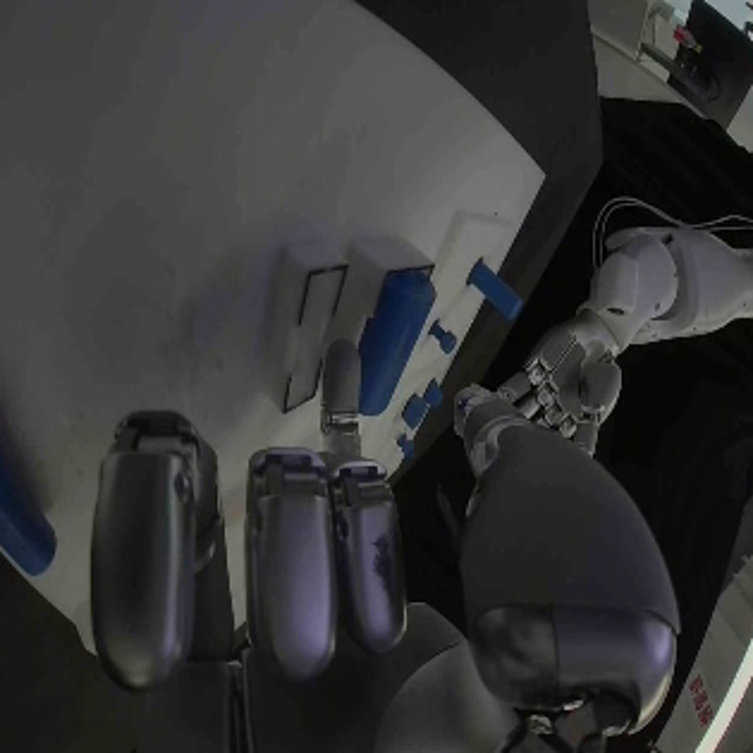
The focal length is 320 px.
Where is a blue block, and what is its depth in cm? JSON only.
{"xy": [395, 338], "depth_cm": 13.2}
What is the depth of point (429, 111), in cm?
10.4
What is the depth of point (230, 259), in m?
0.079
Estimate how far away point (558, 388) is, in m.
0.337
